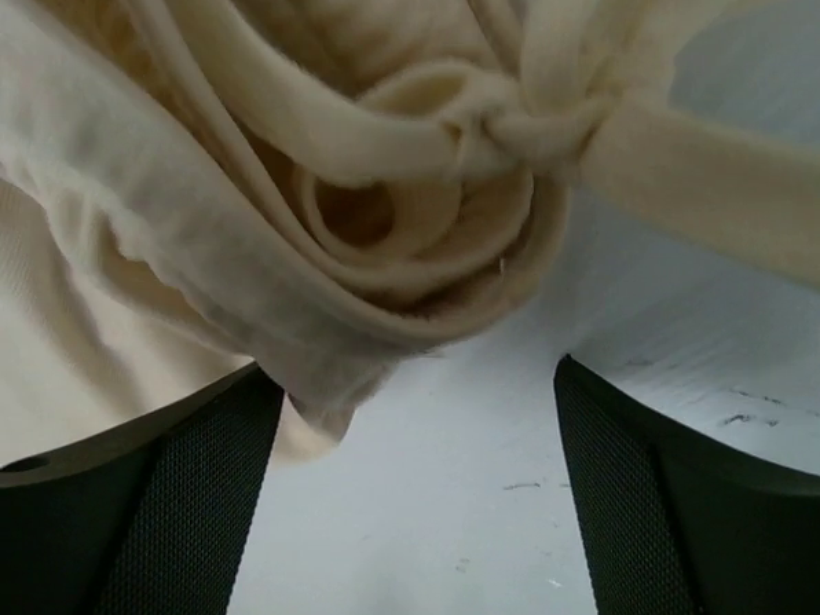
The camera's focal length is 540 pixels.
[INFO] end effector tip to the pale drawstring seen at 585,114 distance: 88 millimeters
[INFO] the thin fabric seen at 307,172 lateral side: left
